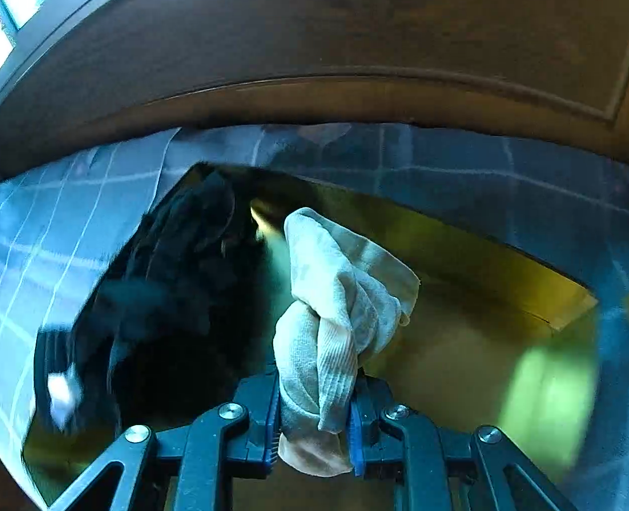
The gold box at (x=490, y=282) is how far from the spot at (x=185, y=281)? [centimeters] about 17.5cm
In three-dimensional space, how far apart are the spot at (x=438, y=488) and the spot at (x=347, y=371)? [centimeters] about 4.6cm
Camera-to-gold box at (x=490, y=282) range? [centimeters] about 16.6cm
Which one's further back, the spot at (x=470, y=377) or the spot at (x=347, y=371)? the spot at (x=470, y=377)
